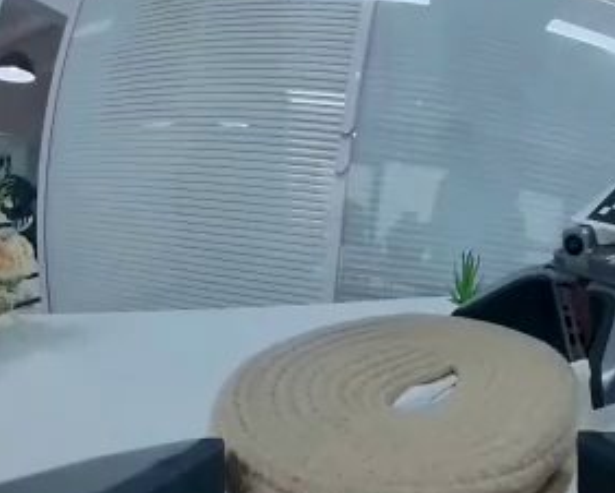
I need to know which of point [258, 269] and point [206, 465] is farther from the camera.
Point [258, 269]
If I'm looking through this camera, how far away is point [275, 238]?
Around 90 centimeters
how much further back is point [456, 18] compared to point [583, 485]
Around 67 centimeters
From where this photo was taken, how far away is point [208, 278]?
Around 97 centimeters
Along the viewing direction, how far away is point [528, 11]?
Around 66 centimeters
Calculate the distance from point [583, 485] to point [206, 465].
Around 11 centimeters
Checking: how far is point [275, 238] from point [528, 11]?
Around 93 centimeters
